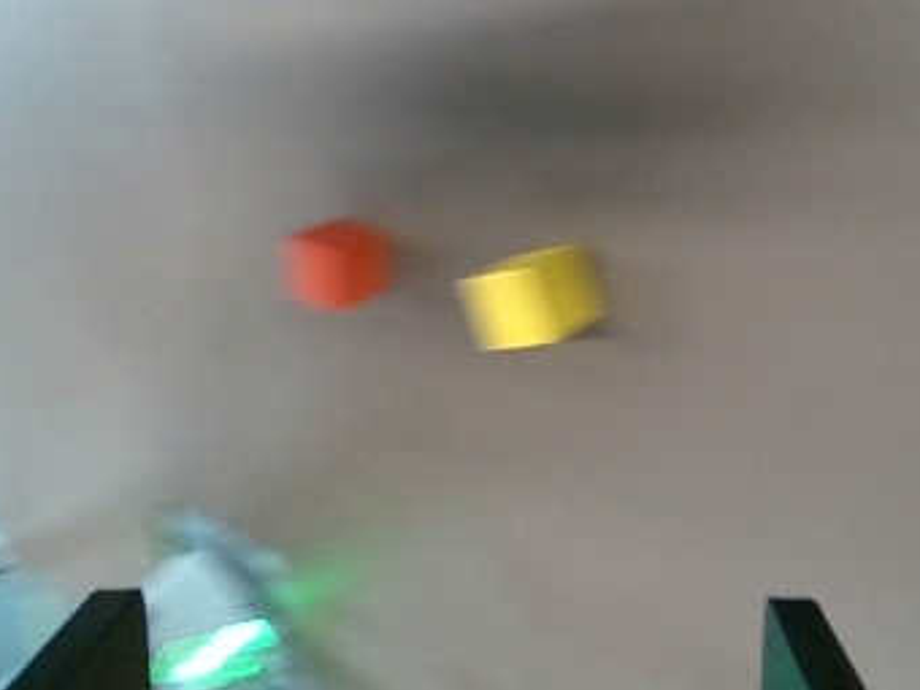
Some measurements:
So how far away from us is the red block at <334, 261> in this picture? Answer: 76.1 centimetres or so.
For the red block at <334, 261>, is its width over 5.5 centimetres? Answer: Yes.
